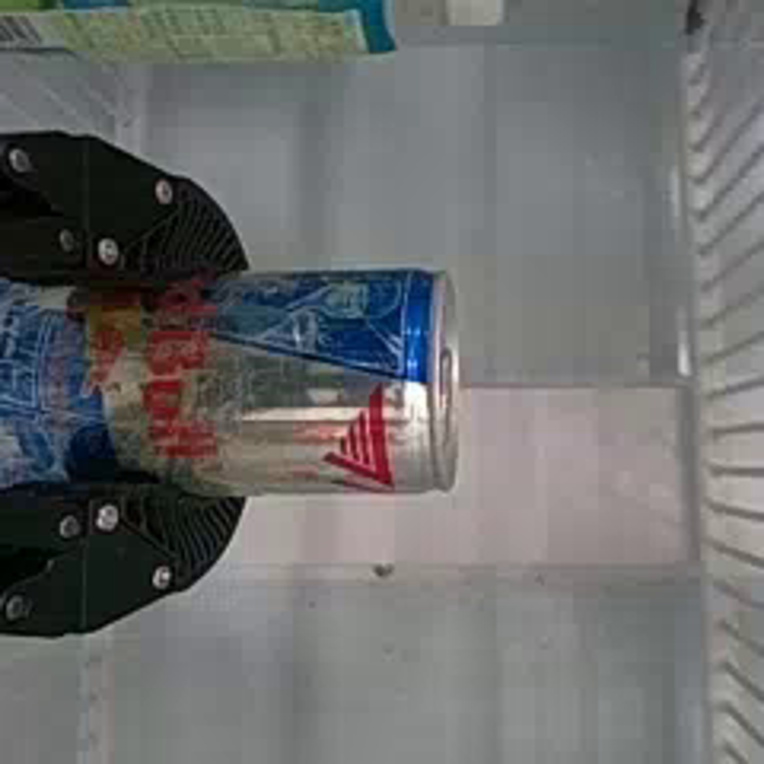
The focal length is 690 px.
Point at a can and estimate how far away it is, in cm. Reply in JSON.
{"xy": [253, 383], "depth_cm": 14.7}
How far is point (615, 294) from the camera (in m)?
0.337
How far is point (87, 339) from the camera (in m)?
0.149
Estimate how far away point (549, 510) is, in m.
0.324
